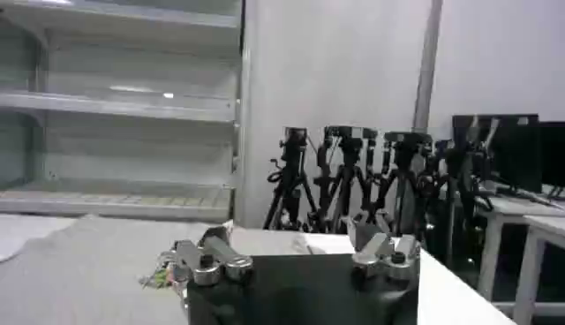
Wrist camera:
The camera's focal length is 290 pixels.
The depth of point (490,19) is 177 cm.
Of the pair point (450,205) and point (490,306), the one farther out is point (450,205).
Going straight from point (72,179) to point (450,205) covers 178 cm.
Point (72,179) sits 137 cm from the camera.
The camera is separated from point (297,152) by 122 cm.
